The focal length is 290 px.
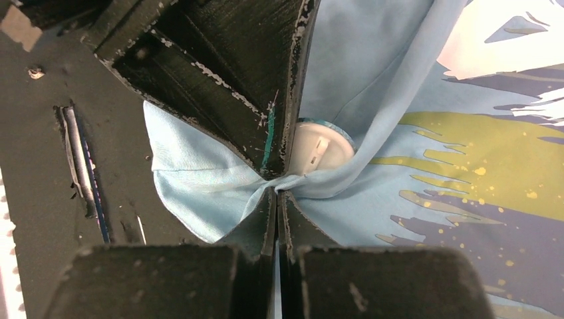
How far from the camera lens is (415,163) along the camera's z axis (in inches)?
5.90

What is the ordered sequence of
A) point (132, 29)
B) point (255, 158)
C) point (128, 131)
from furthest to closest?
point (128, 131) > point (255, 158) > point (132, 29)

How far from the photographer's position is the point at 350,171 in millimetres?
129

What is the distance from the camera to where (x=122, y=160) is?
170 millimetres

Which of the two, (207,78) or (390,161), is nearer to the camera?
(207,78)

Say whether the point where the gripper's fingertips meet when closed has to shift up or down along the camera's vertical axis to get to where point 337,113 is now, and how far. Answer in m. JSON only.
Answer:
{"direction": "up", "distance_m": 0.043}

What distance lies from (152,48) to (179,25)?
0.045ft

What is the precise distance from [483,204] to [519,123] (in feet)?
0.152

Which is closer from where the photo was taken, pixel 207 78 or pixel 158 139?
pixel 207 78

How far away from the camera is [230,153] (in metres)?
0.156

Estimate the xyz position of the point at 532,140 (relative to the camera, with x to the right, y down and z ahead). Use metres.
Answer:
(0.128, -0.010, 0.145)

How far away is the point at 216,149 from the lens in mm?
156

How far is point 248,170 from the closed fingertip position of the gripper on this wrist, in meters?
0.019

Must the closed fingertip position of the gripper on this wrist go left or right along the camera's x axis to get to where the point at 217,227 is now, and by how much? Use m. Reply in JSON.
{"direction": "left", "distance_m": 0.031}

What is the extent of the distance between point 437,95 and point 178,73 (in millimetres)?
132

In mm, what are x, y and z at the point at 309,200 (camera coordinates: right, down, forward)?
(15, 21, 151)

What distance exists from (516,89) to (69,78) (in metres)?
0.262

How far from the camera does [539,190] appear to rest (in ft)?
0.465

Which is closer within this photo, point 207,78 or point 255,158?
point 207,78

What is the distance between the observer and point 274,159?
0.404ft

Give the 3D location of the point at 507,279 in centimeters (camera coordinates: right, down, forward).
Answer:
(10.9, 5.7, 13.7)

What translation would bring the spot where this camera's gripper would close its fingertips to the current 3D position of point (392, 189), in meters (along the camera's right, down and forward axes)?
(0.060, -0.002, 0.000)

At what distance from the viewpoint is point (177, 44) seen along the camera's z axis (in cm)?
8.3

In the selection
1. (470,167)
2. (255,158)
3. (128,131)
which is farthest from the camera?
(128,131)

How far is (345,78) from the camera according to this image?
0.158 meters

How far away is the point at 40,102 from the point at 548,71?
0.296 metres
